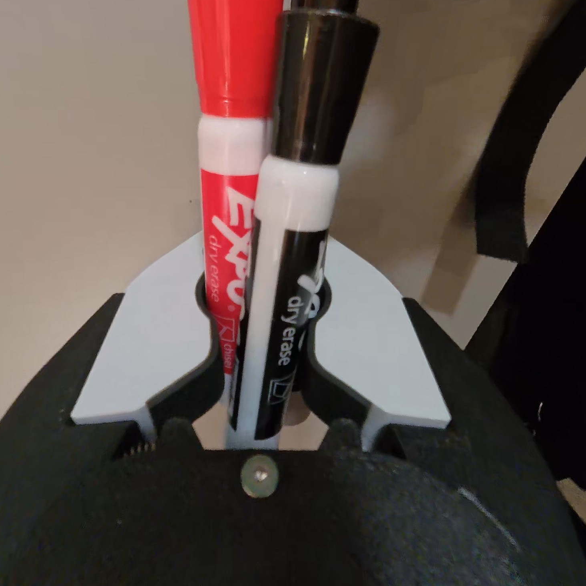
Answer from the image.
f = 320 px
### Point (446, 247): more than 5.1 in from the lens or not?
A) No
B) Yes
B

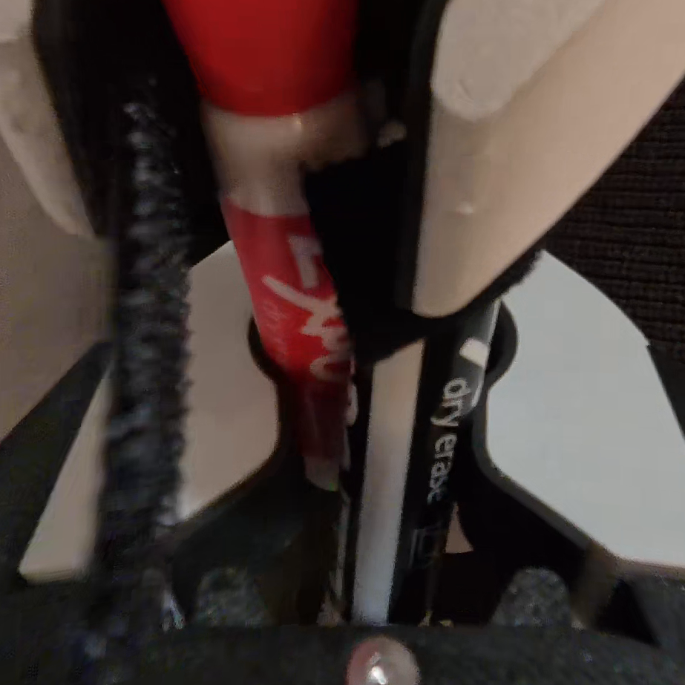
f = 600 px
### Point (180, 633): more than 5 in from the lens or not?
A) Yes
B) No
B

